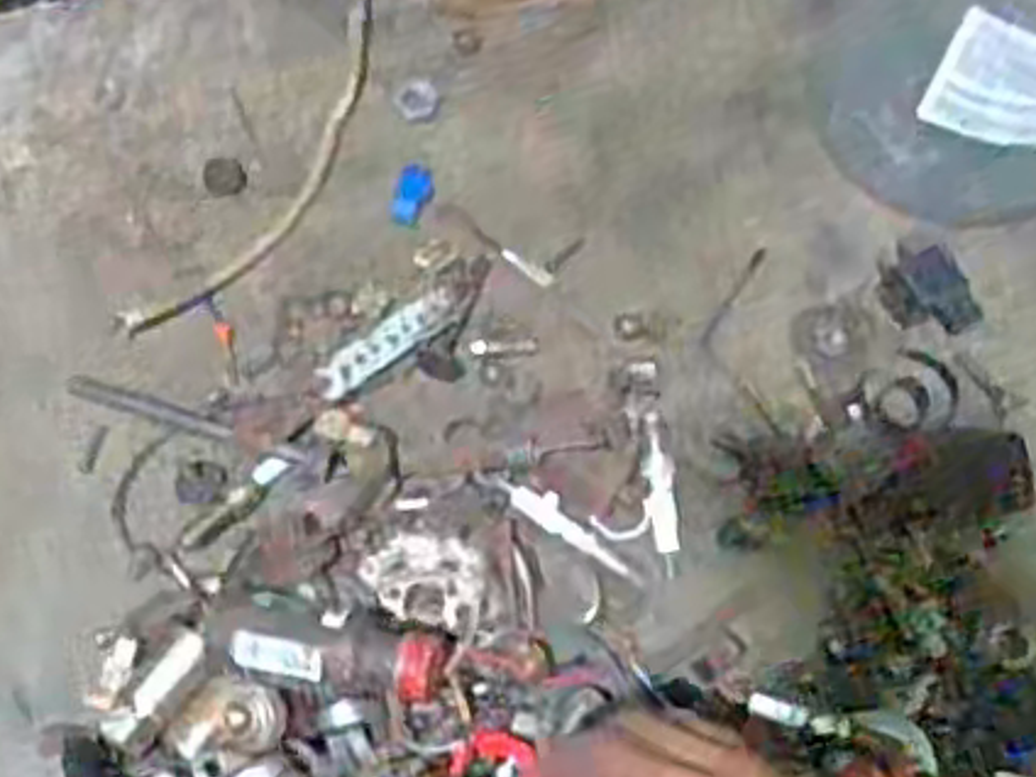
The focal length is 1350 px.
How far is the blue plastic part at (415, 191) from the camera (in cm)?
65.2
